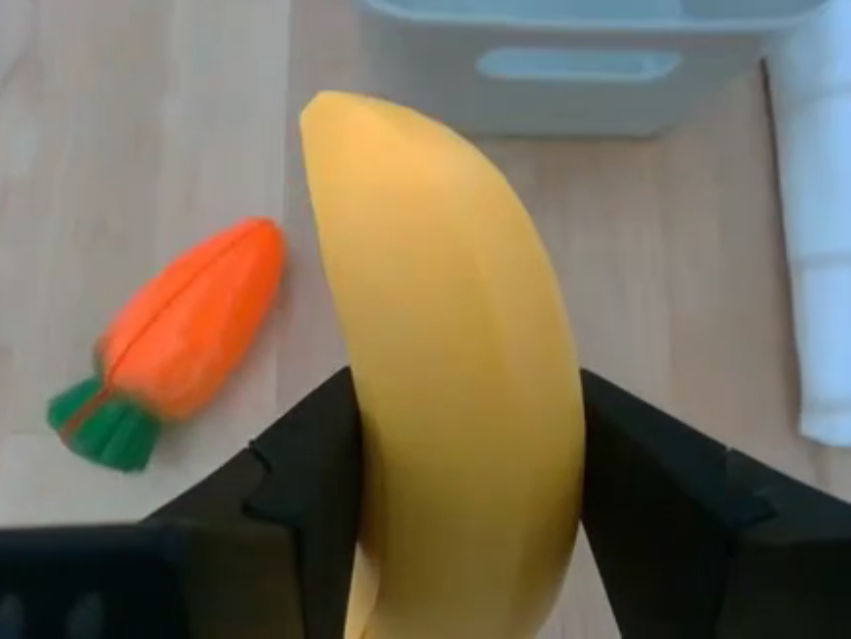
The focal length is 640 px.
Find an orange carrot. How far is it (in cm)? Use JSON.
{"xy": [177, 334], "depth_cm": 19.2}
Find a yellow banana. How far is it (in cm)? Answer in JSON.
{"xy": [442, 269], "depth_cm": 8.1}
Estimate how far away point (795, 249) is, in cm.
22.0
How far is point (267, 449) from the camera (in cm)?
7.4
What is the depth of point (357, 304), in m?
0.084
